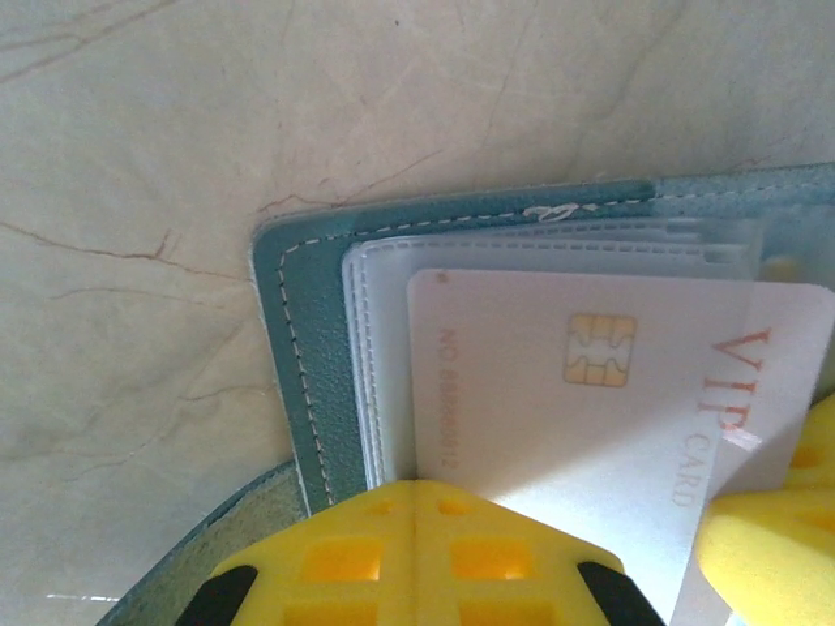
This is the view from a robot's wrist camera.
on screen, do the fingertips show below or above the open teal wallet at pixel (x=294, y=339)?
below

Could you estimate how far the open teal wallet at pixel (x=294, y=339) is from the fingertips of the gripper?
40 mm

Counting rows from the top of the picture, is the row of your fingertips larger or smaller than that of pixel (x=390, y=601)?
smaller

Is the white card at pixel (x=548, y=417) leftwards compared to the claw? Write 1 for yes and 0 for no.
0

